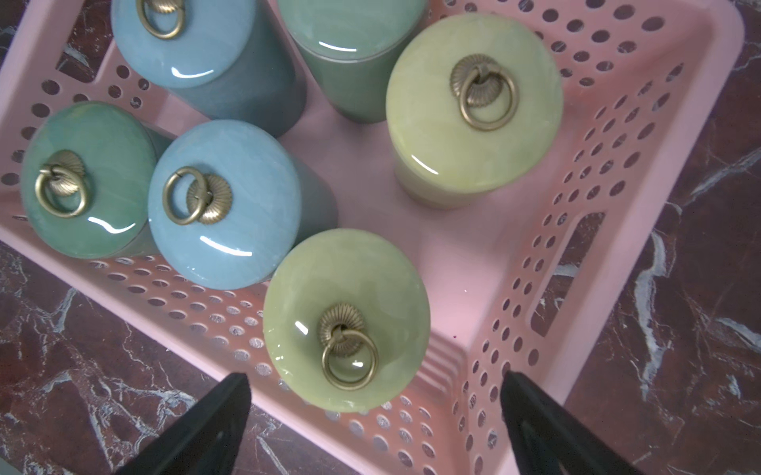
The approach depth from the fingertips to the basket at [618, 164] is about 7.9cm.
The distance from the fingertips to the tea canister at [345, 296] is 3.6cm.
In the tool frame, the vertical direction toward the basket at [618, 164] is up.
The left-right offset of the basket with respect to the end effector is 12.7cm right.
